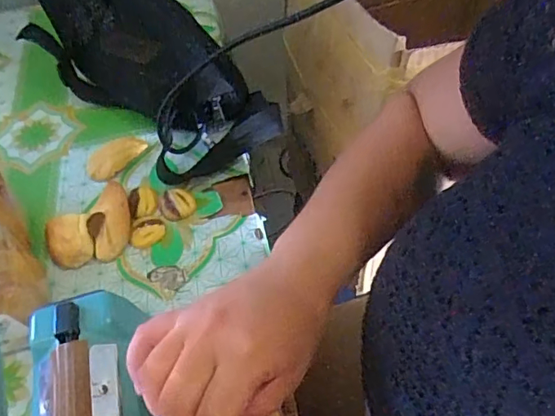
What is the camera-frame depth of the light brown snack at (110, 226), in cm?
49.6
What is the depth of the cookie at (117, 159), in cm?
55.2
